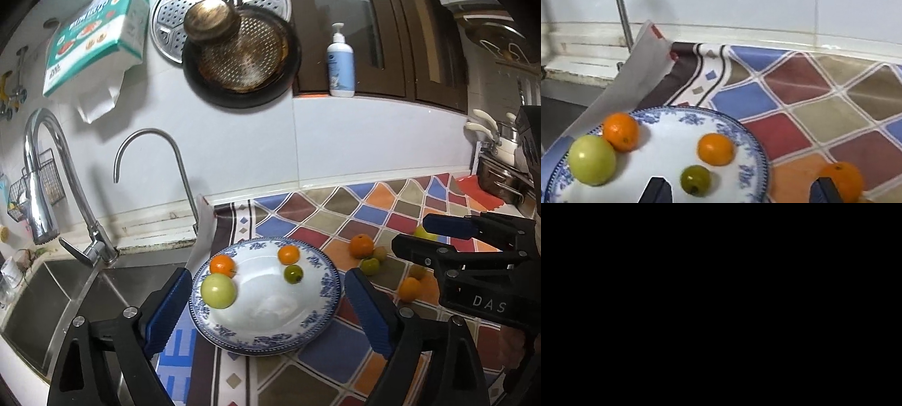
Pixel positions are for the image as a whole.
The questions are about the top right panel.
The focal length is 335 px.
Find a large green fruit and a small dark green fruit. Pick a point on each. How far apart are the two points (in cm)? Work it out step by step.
Large green fruit: pixel (592, 160), depth ≈ 29.0 cm
Small dark green fruit: pixel (695, 179), depth ≈ 28.2 cm
Difference in the image plane ≈ 10.2 cm
Depth difference = 29.0 − 28.2 = 0.8 cm
Total distance = √(difference in the image plane² + depth difference²) = √(10.2² + 0.8²) = 10.2 cm
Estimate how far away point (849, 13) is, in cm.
39.3
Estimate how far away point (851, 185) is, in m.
0.25
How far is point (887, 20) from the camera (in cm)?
37.9
